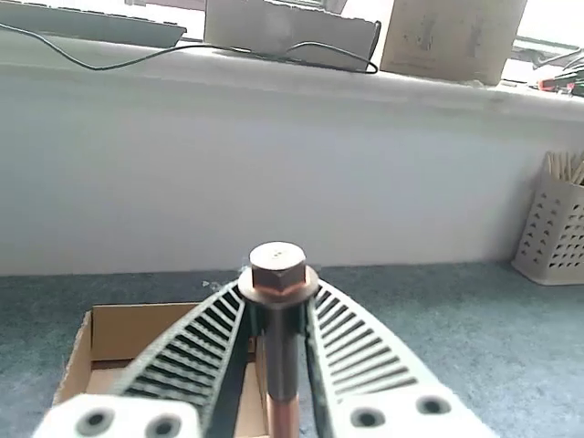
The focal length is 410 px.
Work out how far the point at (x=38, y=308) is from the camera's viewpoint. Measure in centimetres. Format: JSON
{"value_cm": 43.6}
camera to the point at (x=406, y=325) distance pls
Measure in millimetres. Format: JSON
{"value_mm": 489}
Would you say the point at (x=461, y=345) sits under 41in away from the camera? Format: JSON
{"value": true}
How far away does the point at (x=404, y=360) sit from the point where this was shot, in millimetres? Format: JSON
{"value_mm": 88}
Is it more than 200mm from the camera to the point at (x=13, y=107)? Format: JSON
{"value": true}
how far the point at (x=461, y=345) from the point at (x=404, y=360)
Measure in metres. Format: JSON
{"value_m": 0.431}
